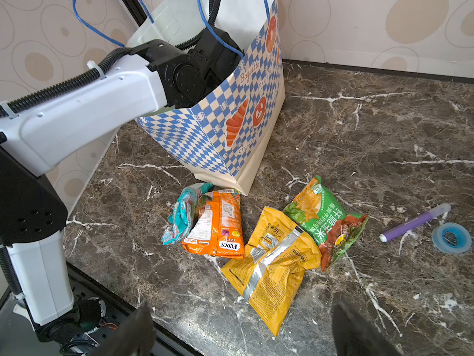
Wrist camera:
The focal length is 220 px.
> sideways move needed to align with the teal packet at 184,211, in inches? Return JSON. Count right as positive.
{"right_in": -4.6}
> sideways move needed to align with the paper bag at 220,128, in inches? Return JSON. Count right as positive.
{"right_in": -1.5}
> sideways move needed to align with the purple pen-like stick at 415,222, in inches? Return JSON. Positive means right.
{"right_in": 12.5}
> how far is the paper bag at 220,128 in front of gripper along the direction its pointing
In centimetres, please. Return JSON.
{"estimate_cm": 28.6}
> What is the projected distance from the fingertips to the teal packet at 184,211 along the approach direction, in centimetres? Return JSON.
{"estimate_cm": 29.4}
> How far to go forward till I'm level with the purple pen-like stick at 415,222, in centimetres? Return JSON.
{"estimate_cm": 28.0}
